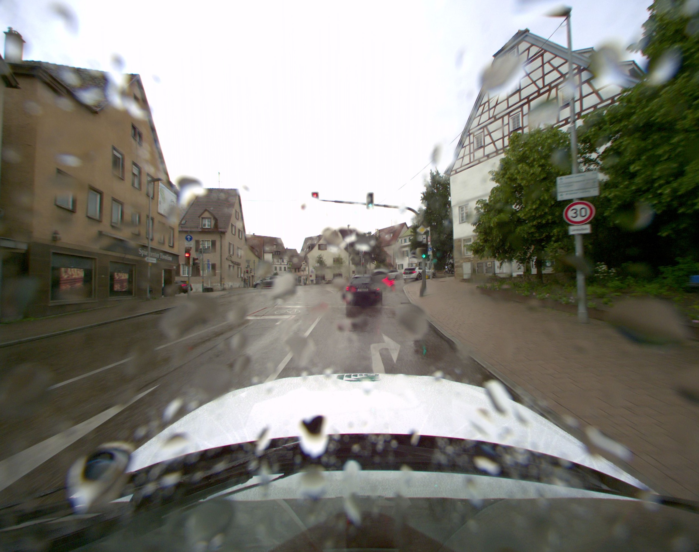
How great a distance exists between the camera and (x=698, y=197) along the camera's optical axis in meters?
4.69

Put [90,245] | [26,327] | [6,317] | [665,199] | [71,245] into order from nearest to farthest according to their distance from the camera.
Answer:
1. [665,199]
2. [26,327]
3. [6,317]
4. [71,245]
5. [90,245]

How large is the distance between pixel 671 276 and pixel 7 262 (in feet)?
70.3

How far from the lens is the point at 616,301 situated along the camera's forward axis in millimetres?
7291

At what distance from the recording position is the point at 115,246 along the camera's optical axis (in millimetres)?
14674

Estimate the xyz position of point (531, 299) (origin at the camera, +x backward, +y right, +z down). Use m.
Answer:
(-9.79, 6.65, 0.92)

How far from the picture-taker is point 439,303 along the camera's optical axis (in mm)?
12096

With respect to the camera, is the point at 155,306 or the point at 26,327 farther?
the point at 155,306

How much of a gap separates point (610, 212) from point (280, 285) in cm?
2850

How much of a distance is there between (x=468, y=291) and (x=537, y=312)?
24.3 feet

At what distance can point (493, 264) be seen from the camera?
20.8 meters

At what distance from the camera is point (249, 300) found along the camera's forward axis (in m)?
15.1

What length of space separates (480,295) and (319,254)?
43.3 m

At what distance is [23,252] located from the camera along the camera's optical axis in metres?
9.82

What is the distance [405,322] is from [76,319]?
1151 cm

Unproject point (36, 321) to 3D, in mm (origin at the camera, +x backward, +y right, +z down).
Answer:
(-9536, -11603, 1700)

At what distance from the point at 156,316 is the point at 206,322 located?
304cm

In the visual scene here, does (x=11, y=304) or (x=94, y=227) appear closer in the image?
(x=11, y=304)

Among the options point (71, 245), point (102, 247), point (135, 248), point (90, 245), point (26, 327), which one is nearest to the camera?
point (26, 327)

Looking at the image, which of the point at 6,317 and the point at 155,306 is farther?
the point at 155,306

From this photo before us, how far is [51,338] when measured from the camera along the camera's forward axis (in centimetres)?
695

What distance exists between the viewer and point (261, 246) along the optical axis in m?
65.4

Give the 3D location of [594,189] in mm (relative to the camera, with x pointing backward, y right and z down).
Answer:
(-6559, 6023, -2107)
